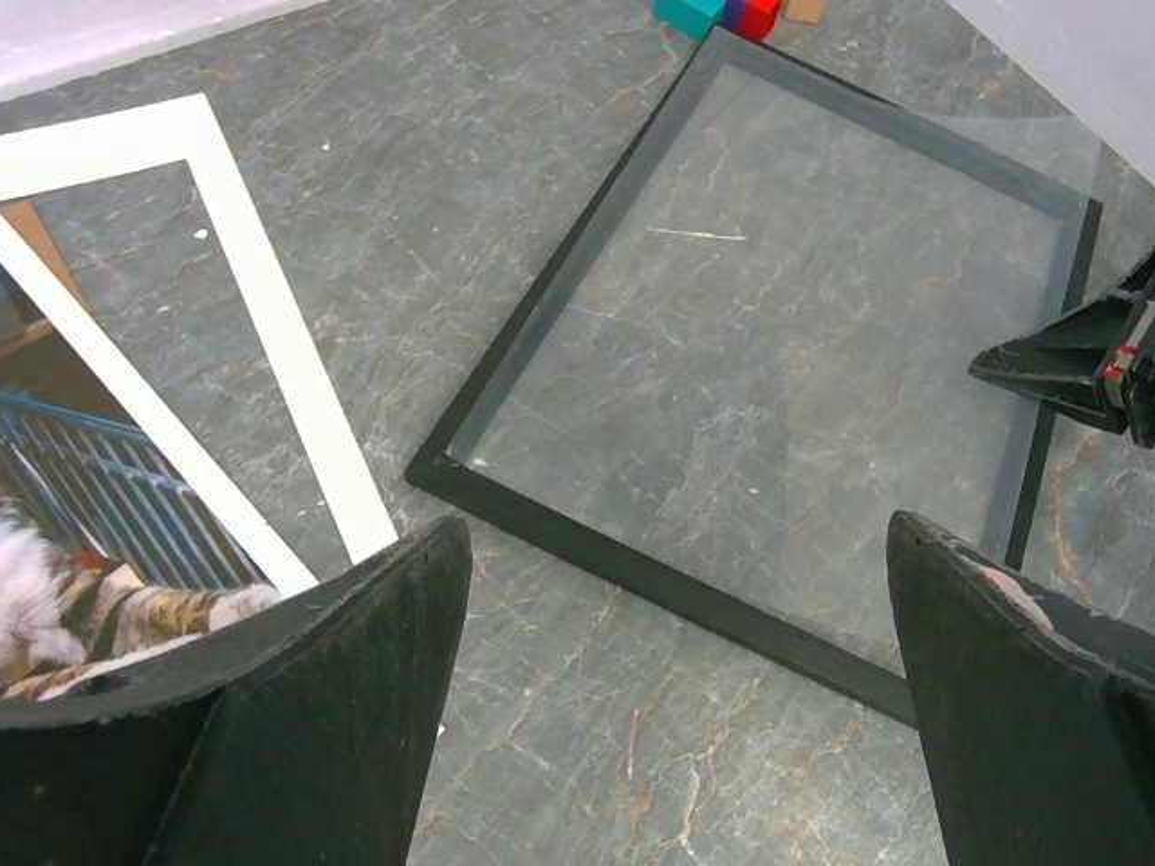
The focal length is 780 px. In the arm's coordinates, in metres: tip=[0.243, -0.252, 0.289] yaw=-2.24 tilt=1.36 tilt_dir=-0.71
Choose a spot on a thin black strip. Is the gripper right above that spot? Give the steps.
Thin black strip: at (531, 522)
Where the gripper would land: (586, 723)
Gap right in the image: about -0.035 m
Gap up in the image: about 0.104 m
Image right, in the arm's axes = (cos(yaw), sin(yaw)) = (cos(-2.24), sin(-2.24)) = (-0.620, -0.784)
Image up, in the arm's axes = (-sin(yaw), cos(yaw)) = (0.784, -0.620)
Move = gap right * image right + gap up * image up = -0.035 * (-0.620, -0.784) + 0.104 * (0.784, -0.620) = (0.103, -0.037) m
Goal = tip + move = (0.243, -0.252) + (0.103, -0.037) = (0.346, -0.289) m
Distance to move = sqrt(0.103^2 + (-0.037)^2) = 0.109 m
Lined up (within 0.02 m)? 0.109 >= 0.02, so no
